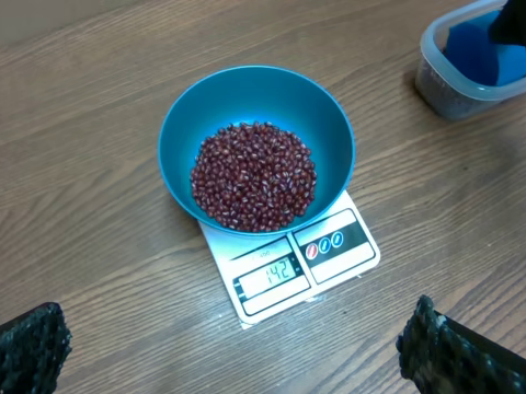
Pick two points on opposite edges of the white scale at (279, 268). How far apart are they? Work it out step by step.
Physical size ~ 15.2 cm
Edges: (221, 276), (359, 214)
Size in the image = sqrt((359 - 221)**2 + (276 - 214)**2) = 151 px
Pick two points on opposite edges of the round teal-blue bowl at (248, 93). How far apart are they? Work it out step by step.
Physical size ~ 16.7 cm
Edges: (158, 150), (355, 150)
Size in the image = 355 - 158 = 197 px
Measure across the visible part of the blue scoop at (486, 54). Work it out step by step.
Physical size ~ 7.9 cm
Edges: (464, 22), (506, 82)
Size in the image = sqrt((506 - 464)**2 + (82 - 22)**2) = 73 px
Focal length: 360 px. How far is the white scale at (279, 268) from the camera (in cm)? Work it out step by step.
Depth = focal length * physical size / size in the image = 360 * 15.2 / 151 = 36.2 cm
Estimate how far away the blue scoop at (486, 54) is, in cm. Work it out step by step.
Depth = focal length * physical size / size in the image = 360 * 7.9 / 73 = 39.0 cm
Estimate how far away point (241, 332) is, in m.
0.338
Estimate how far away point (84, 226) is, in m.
0.384
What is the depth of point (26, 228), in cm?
38.4
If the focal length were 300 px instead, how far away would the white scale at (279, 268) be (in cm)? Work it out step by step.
Depth = focal length * physical size / size in the image = 300 * 15.2 / 151 = 30.2 cm
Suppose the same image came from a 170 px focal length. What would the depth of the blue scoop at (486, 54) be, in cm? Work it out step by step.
Depth = focal length * physical size / size in the image = 170 * 7.9 / 73 = 18.4 cm
